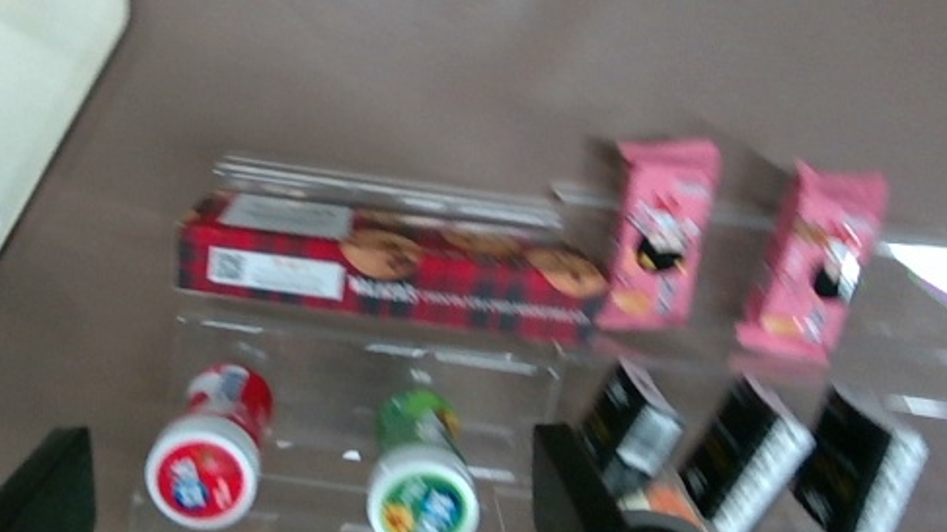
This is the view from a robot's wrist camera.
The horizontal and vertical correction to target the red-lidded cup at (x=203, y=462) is 72 mm to the left and 116 mm down.
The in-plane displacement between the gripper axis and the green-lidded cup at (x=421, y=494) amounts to 36 mm to the right and 133 mm down.
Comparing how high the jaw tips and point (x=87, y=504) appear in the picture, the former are higher.
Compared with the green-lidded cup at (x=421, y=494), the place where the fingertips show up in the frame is higher.
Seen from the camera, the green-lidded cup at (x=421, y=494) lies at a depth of 373 mm.
